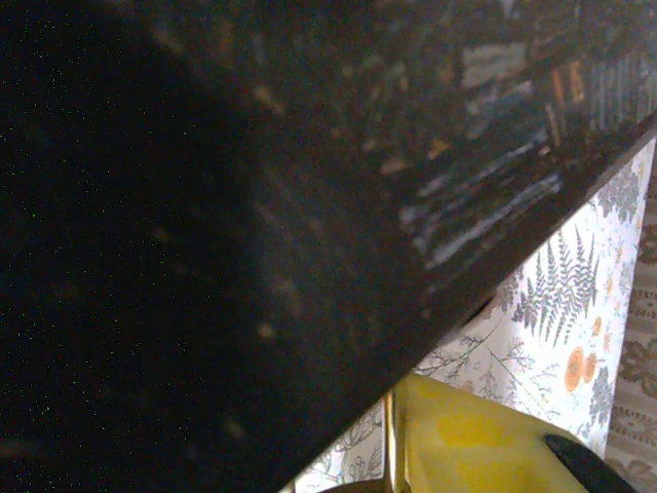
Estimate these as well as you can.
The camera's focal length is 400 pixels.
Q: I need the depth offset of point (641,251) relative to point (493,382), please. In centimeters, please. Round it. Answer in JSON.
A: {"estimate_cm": 23}
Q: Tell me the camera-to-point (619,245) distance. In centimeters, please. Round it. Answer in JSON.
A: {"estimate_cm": 39}
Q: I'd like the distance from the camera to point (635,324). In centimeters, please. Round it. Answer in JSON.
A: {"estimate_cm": 47}
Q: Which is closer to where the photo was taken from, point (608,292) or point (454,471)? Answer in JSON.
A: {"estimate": "point (454,471)"}
